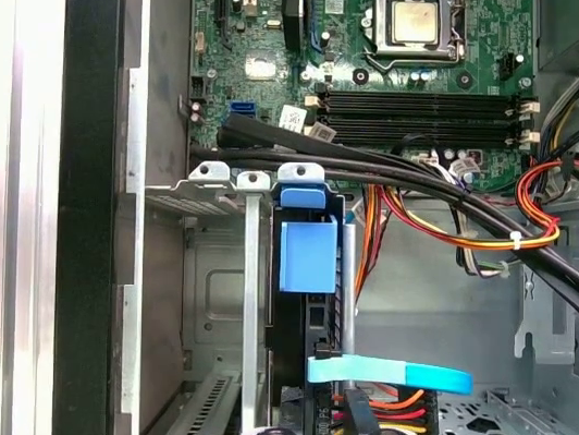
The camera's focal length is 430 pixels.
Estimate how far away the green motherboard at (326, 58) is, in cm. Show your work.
True span ≈ 24.5 cm
Opposite edges: (192, 58), (532, 58)
Span in the image = 532 − 192 = 340 px
Depth = focal length × true span ÷ span in the image = 430 × 24.5 ÷ 340 = 31.0 cm
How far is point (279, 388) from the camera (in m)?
0.16
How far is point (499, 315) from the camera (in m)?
0.32
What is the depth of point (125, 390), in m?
0.15
